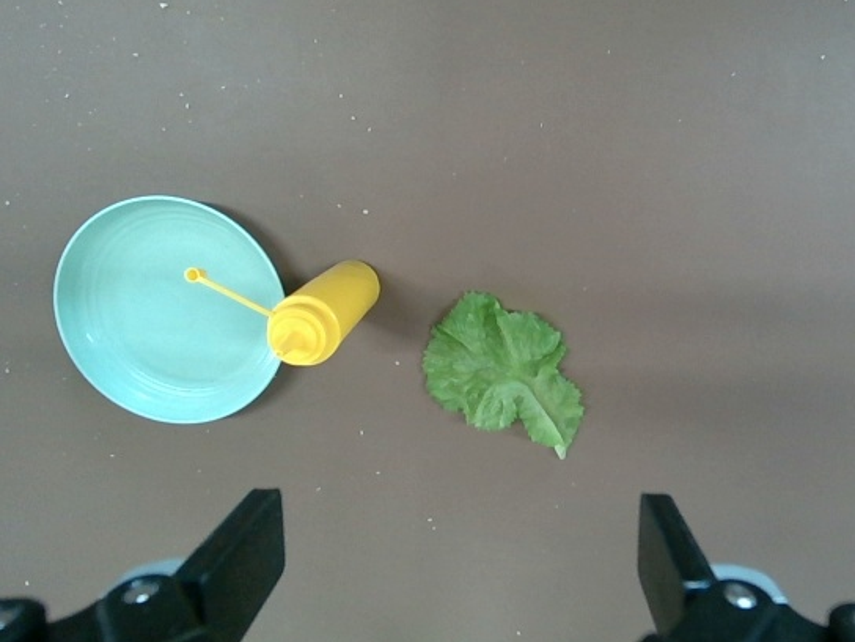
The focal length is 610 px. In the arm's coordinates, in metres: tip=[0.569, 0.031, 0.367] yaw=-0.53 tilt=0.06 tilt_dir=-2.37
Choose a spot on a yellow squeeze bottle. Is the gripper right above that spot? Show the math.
Yellow squeeze bottle: pixel (311, 321)
Where the gripper would land: (497, 280)
Error right in the picture: about -0.114 m
Error up in the picture: about -0.001 m
Picture right, in the arm's axes = (cos(yaw), sin(yaw)) = (cos(-0.53), sin(-0.53)) = (0.863, -0.506)
Picture up, in the arm's axes = (-sin(yaw), cos(yaw)) = (0.506, 0.863)
Move = error right * picture right + error up * picture up = -0.114 * (0.863, -0.506) + (-0.001) * (0.506, 0.863) = (-0.099, 0.057) m
Goal = tip + move = (0.569, 0.031) + (-0.099, 0.057) = (0.470, 0.088) m
Length of the move = sqrt((-0.099)^2 + 0.057^2) = 0.114 m
Lined up (within 0.02 m)? 0.114 >= 0.02, so no
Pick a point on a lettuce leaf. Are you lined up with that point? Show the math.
Lettuce leaf: pixel (491, 361)
Where the gripper would land: (497, 280)
Error right in the picture: about -0.006 m
Error up in the picture: about -0.071 m
Picture right, in the arm's axes = (cos(yaw), sin(yaw)) = (cos(-0.53), sin(-0.53)) = (0.863, -0.506)
Picture up, in the arm's axes = (-sin(yaw), cos(yaw)) = (0.506, 0.863)
Move = error right * picture right + error up * picture up = -0.006 * (0.863, -0.506) + (-0.071) * (0.506, 0.863) = (-0.041, -0.058) m
Goal = tip + move = (0.569, 0.031) + (-0.041, -0.058) = (0.528, -0.027) m
Length of the move = sqrt((-0.041)^2 + (-0.058)^2) = 0.071 m
Lined up (within 0.02 m)? 0.071 >= 0.02, so no
